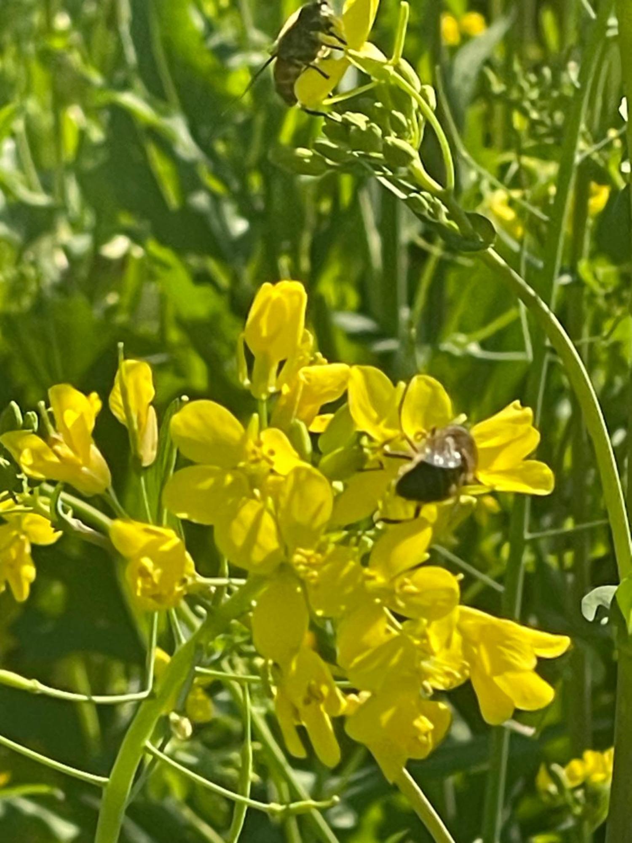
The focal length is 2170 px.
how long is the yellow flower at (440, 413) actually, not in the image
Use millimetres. 23 millimetres
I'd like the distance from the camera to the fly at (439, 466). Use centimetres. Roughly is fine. 22 centimetres
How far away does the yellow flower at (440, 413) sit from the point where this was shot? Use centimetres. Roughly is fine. 23 centimetres
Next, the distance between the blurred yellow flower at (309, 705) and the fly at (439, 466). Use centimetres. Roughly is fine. 3 centimetres
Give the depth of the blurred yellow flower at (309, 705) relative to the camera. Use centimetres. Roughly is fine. 23 centimetres
